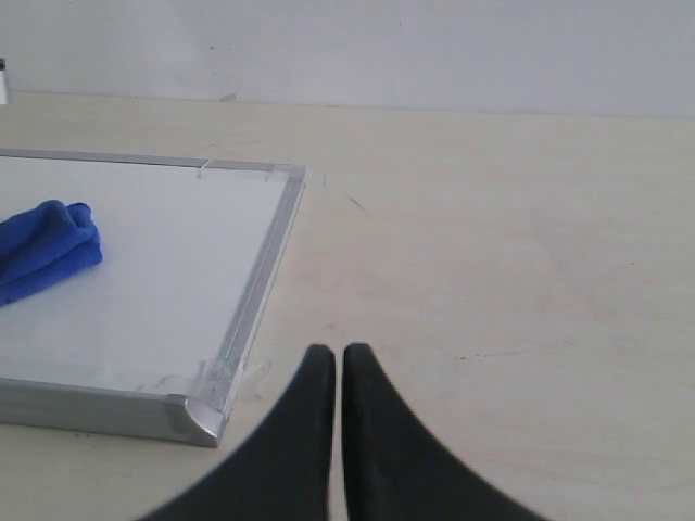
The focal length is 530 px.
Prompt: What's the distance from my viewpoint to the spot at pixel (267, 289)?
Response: 381 mm

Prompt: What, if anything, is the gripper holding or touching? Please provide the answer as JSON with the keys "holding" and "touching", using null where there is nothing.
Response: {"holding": null, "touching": null}

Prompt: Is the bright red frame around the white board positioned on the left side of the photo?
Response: The frame is on the left side, but it is grey rather than bright red.

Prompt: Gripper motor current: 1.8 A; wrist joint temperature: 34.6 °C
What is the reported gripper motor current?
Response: The reported gripper motor current is 1.8 A.

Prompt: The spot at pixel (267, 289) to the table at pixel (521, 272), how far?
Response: 189 mm

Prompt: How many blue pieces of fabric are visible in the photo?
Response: One piece

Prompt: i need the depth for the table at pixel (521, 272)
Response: 402 mm

